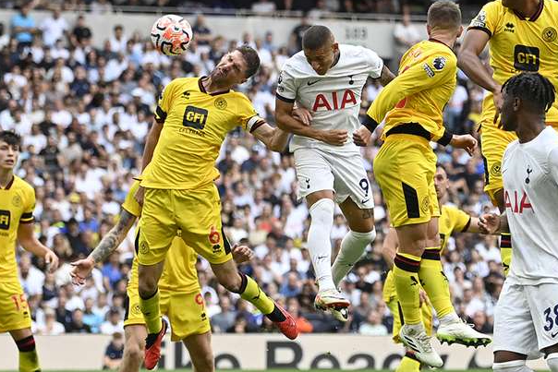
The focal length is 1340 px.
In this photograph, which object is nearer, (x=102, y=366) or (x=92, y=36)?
(x=102, y=366)

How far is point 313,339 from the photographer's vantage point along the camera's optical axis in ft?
81.9

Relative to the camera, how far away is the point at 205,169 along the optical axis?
11.8 meters

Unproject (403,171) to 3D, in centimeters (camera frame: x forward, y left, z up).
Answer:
(1139, -106, 13)

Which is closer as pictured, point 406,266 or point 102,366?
point 406,266

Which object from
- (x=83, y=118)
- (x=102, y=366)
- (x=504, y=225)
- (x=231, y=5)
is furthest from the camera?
(x=231, y=5)

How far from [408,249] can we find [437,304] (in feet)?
1.94

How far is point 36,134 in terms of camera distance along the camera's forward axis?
28.3 meters

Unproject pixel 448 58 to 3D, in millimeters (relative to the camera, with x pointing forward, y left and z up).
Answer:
(11328, -1440, 1084)

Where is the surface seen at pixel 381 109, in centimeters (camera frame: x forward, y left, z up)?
(1137, -87, 65)

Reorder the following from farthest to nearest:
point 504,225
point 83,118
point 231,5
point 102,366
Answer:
point 231,5
point 83,118
point 102,366
point 504,225

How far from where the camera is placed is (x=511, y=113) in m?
8.77

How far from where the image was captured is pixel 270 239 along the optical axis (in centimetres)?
2682

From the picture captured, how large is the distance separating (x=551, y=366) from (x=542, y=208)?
1.06 metres

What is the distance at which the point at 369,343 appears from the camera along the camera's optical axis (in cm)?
2507

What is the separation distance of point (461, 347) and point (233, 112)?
14.2m

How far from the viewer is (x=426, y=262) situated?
1205cm

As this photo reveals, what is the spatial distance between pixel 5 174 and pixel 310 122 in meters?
3.83

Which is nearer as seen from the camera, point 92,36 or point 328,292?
point 328,292

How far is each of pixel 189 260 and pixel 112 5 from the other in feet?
77.0

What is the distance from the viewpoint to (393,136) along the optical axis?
11.5 metres

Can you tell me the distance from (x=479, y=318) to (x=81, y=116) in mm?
9924

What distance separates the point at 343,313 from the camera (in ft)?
37.3
